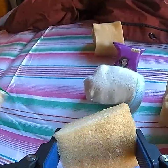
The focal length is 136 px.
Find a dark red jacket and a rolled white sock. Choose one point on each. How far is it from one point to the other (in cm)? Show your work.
Dark red jacket: pixel (109, 4), depth ≈ 27.5 cm
Rolled white sock: pixel (112, 85), depth ≈ 16.3 cm
Difference in the image plane ≈ 20.7 cm
Depth difference = 27.5 − 16.3 = 11.2 cm
Distance = √(difference in the image plane² + depth difference²) = √(20.7² + 11.2²) = 23.5 cm
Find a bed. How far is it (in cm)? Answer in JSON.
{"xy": [58, 63], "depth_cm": 24.4}
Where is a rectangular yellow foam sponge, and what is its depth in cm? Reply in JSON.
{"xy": [98, 148], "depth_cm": 9.9}
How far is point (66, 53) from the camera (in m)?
0.261
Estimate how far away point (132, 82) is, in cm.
16.3
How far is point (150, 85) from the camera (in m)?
0.205
